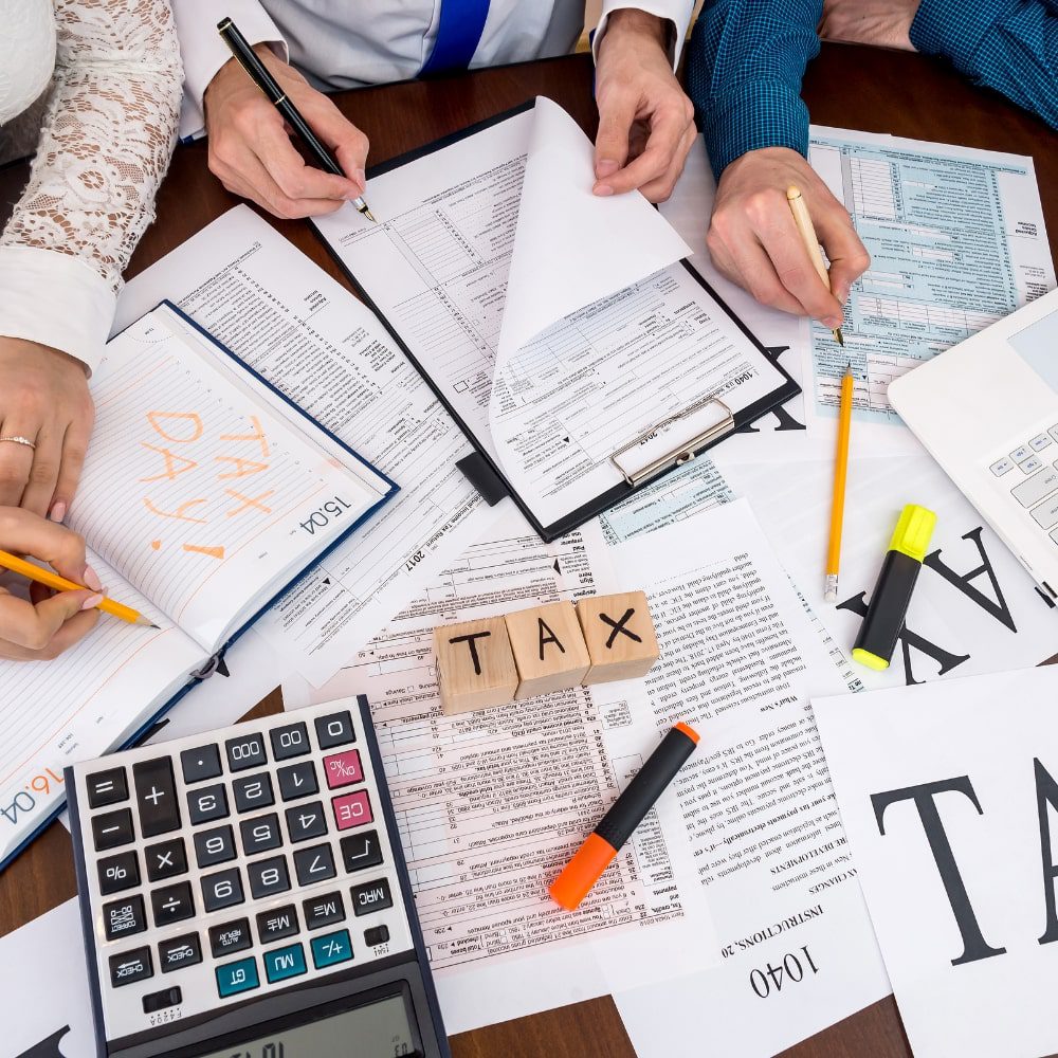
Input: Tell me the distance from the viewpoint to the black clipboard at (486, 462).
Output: 83 cm.
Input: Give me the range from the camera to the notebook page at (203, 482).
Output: It's about 79 cm away.
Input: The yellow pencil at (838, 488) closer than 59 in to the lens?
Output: Yes
